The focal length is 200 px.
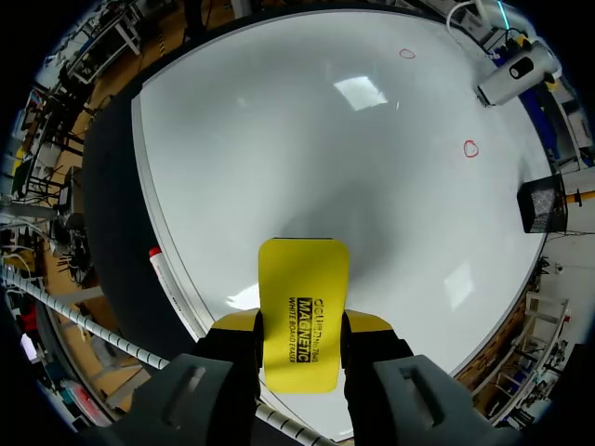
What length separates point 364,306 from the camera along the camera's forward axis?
15.3 cm

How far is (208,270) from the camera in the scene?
15.0 cm

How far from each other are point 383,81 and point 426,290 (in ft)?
0.75

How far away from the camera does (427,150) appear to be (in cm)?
16.0

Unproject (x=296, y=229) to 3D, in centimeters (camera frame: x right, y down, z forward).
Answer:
(-0.5, 0.2, 15.4)

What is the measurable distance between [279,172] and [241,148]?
0.04m

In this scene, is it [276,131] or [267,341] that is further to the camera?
[276,131]

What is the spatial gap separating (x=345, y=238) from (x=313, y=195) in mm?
43

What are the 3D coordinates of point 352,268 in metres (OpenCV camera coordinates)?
(0.041, 0.034, 0.154)

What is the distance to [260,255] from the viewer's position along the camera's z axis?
0.10m

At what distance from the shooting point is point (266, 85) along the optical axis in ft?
0.52

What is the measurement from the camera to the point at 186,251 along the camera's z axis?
0.15 m

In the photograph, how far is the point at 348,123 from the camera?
159 mm

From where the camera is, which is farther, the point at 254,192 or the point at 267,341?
the point at 254,192

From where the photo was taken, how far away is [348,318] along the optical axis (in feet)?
0.30

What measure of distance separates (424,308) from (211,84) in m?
0.33

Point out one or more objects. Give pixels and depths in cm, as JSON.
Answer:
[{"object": "eraser", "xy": [304, 311], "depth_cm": 9.3}]

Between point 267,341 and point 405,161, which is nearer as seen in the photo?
point 267,341
